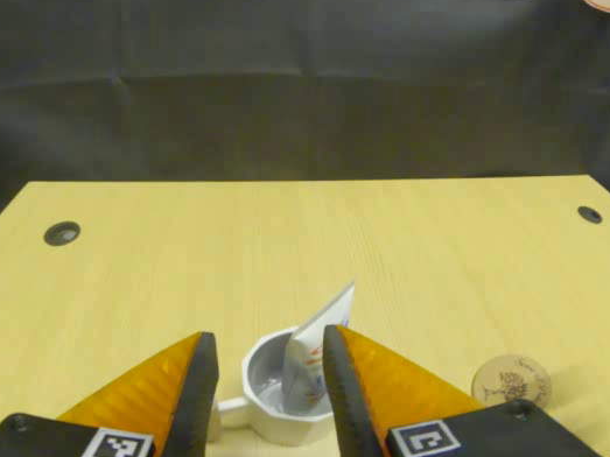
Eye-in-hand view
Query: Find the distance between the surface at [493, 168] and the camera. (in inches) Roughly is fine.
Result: 27 inches
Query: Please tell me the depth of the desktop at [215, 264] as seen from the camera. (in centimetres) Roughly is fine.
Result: 50 centimetres
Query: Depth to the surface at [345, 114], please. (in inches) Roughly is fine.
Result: 24 inches
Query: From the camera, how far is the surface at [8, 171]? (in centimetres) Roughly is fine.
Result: 63 centimetres
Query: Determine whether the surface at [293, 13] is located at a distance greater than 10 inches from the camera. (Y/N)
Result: Y
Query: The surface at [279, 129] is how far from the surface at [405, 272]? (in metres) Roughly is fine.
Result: 0.34 metres
